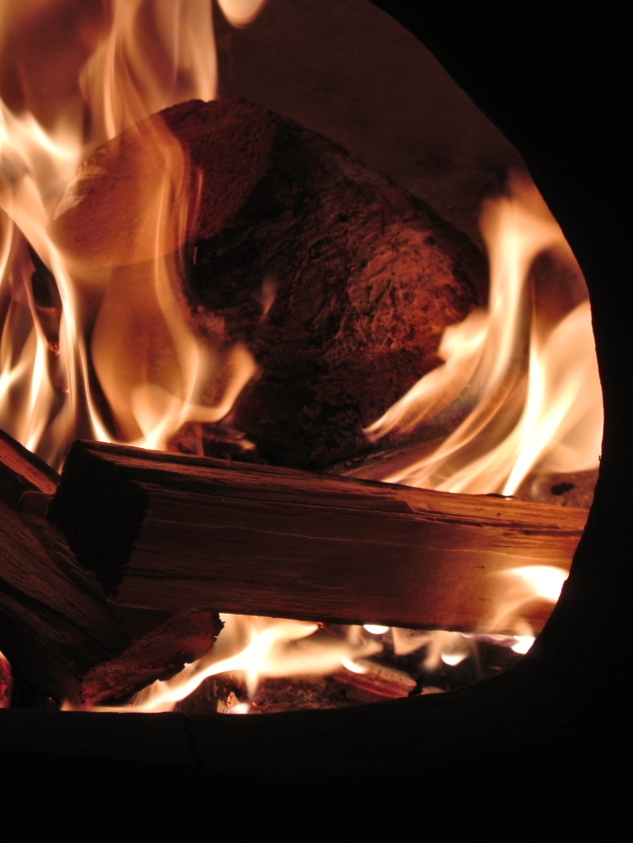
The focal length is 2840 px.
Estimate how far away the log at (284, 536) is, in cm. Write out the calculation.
Endpoints: (50, 499), (569, 566)
True size ≈ 23.1 cm
Size in the image = sqrt((569 - 50)^2 + (566 - 499)^2) = 523 px
Depth = focal length * true size / size in the image = 2840 * 23.1 / 523 = 125.4 cm
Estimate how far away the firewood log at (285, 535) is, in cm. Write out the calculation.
Endpoints: (54, 491), (572, 562)
True size ≈ 23.1 cm
Size in the image = sqrt((572 - 54)^2 + (562 - 491)^2) = 523 px
Depth = focal length * true size / size in the image = 2840 * 23.1 / 523 = 125.4 cm
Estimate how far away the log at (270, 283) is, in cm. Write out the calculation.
Endpoints: (91, 156), (405, 393)
True size ≈ 19.0 cm
Size in the image = sqrt((405 - 91)^2 + (393 - 156)^2) = 393 px
Depth = focal length * true size / size in the image = 2840 * 19.0 / 393 = 137.3 cm
